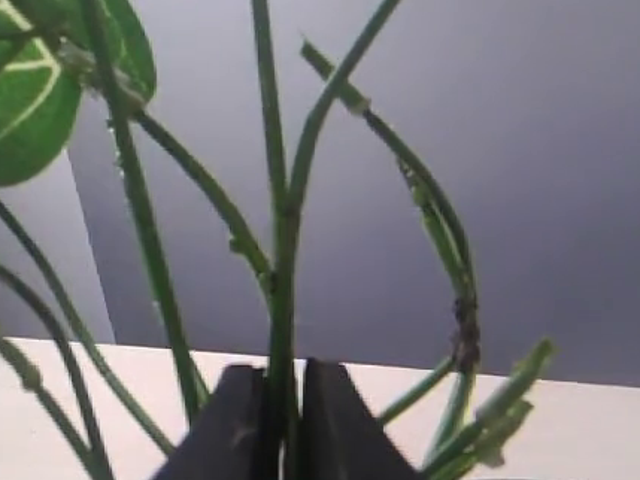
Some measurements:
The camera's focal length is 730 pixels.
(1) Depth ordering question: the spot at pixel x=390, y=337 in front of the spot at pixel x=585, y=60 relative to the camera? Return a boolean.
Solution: False
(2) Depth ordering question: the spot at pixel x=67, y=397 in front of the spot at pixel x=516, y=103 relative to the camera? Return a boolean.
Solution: True
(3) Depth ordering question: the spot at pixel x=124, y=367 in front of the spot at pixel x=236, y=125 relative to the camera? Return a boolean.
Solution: True
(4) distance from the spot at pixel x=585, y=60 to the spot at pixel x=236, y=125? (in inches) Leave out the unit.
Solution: 15.6
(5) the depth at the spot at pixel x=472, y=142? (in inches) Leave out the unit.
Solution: 33.4
